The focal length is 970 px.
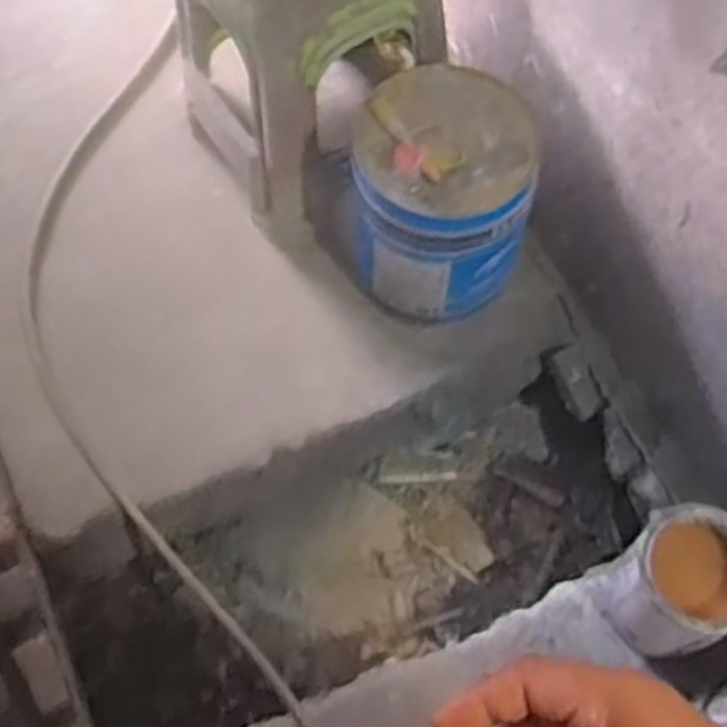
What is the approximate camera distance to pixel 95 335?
1.624 meters

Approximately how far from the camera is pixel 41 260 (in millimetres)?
1687

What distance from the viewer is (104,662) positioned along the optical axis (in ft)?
5.227

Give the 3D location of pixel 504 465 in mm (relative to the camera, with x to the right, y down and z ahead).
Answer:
(269, 193, 1849)

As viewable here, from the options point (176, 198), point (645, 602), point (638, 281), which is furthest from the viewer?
point (176, 198)

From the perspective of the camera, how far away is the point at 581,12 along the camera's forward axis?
4.181 feet

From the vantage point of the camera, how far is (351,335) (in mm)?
1653

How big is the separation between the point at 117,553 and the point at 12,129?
0.805 metres

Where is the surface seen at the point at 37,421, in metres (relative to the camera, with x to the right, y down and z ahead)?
(-0.520, 0.091, 1.574)

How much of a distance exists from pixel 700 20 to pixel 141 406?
100.1 cm

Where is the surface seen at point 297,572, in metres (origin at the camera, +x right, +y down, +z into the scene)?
(-0.119, 0.378, 1.776)

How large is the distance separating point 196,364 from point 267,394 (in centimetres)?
12.6

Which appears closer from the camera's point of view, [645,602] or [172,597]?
[645,602]

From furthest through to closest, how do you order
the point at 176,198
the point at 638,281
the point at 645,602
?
the point at 176,198
the point at 638,281
the point at 645,602

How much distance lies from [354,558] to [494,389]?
0.397 metres

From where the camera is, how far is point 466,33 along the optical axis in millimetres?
1622

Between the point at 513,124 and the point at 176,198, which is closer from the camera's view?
the point at 513,124

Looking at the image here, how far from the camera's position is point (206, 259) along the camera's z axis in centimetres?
164.7

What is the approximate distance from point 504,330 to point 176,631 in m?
0.765

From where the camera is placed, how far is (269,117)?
1.449 m

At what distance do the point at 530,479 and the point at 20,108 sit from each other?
1.183 meters

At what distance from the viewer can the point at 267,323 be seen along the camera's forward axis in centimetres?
163.0

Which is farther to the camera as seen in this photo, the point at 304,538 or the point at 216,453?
the point at 304,538
